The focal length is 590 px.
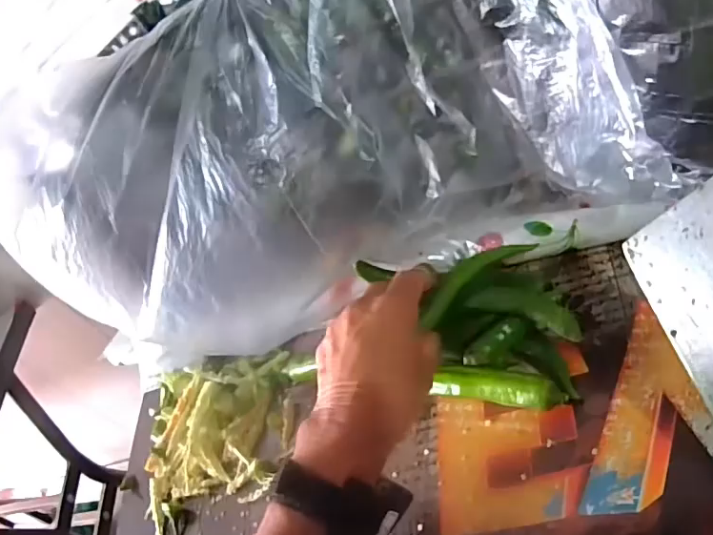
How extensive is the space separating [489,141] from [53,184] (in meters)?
0.339

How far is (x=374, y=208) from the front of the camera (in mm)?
487

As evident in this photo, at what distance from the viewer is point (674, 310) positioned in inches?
10.64

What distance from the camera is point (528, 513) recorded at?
1.052 ft

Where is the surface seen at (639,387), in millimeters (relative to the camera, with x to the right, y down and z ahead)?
(175, 75, 329)

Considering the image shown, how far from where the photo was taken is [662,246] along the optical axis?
0.906 ft

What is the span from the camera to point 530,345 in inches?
15.06

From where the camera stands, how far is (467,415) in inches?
15.34

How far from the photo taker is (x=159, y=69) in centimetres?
37.9

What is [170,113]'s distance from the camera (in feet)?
1.250

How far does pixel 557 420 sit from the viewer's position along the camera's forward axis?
0.345 m

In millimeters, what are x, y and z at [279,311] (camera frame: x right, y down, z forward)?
(-67, 37, 507)

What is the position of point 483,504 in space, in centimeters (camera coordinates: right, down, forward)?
(7.5, 14.9, 34.2)
